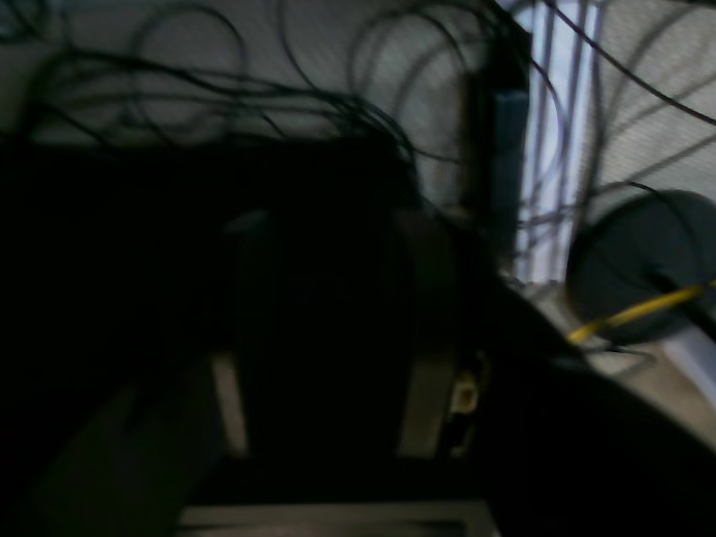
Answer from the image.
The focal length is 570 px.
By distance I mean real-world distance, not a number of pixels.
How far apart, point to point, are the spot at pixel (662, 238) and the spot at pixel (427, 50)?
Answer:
Approximately 37.8 cm.
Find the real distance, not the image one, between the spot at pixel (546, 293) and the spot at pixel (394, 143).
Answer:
Best guess: 27.6 cm.
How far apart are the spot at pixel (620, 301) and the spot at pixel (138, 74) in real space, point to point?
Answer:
About 65.0 cm apart.
